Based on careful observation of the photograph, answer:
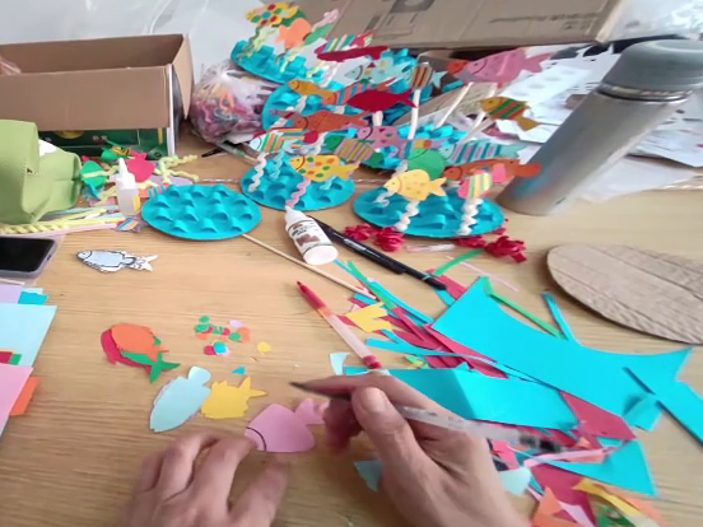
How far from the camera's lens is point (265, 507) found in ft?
0.734

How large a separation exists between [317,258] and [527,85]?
2.094ft

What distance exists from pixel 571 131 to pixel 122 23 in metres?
0.761

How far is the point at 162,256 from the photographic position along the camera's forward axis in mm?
418

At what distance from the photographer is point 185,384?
310mm

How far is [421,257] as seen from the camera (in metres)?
0.513

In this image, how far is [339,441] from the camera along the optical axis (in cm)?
29.4

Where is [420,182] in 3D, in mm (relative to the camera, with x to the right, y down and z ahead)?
(63, -112, 511)

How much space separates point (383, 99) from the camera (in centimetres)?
57.2

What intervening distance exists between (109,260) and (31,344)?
15.5 centimetres

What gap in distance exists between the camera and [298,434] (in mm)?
314

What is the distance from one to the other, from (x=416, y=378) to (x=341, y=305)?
9.9 centimetres

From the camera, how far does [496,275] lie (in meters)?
0.517

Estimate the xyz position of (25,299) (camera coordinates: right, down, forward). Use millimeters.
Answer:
(-299, 49, 310)

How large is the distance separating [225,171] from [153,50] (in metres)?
0.294

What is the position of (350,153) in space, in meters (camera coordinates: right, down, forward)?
(-0.002, -0.170, 0.528)

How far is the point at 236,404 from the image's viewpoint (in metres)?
0.313
